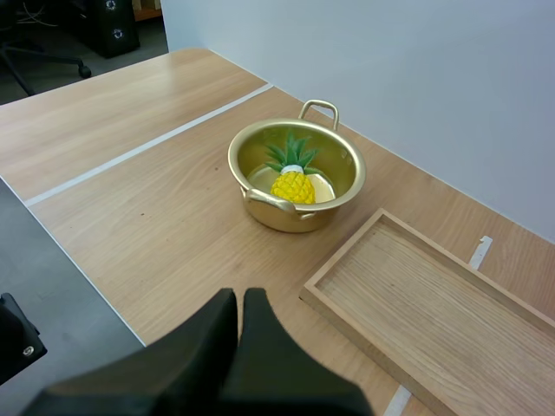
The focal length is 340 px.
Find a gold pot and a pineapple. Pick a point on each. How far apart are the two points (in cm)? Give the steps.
Gold pot: at (338, 159), depth: about 44.6 cm
Pineapple: at (293, 186), depth: about 38.8 cm
Difference across the image: about 7.4 cm
Depth difference = 44.6 - 38.8 = 5.8 cm
Distance = sqrt(difference across the image^2 + depth difference^2) = sqrt(7.4^2 + 5.8^2) = 9.4 cm
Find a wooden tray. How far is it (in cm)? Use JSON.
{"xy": [471, 350], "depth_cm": 33.3}
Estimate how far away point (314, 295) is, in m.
0.338
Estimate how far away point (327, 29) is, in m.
0.506
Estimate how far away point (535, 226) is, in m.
0.456
